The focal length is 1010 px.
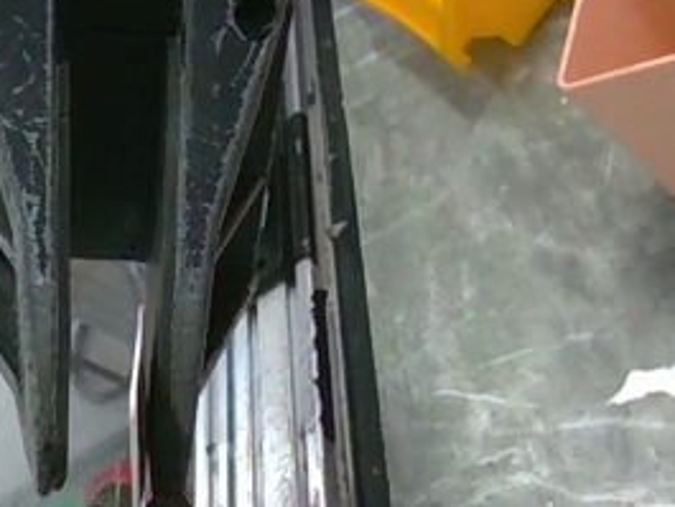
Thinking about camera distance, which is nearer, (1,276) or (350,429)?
(1,276)

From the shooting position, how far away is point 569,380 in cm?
39.4

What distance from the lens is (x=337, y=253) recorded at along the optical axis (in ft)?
1.741

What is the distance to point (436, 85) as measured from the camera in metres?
0.538

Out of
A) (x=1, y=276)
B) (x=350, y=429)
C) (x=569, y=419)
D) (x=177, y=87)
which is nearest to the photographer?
(x=177, y=87)

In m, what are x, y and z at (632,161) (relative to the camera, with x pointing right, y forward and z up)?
(0.115, 0.425, 0.035)

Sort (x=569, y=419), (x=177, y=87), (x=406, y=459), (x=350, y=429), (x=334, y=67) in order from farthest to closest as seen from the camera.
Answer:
(x=334, y=67) → (x=350, y=429) → (x=406, y=459) → (x=569, y=419) → (x=177, y=87)

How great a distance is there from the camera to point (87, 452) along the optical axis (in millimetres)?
644

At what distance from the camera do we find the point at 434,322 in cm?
45.9

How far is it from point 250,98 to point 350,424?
31.1 centimetres

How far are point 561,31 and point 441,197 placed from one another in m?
0.090

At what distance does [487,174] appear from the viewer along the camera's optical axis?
48.1cm

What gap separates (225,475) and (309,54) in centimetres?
27.2

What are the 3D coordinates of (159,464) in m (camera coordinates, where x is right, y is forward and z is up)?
(-0.028, 0.156, -0.034)

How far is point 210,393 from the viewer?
21.57 inches

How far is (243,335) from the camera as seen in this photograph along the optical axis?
1.809 ft

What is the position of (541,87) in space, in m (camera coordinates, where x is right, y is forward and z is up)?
(0.090, 0.483, 0.073)

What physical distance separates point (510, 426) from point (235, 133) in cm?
26.2

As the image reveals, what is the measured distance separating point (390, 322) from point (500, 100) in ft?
0.379

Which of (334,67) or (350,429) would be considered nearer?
(350,429)

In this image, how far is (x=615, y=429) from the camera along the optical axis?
370 mm

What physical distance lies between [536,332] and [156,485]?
0.282 metres
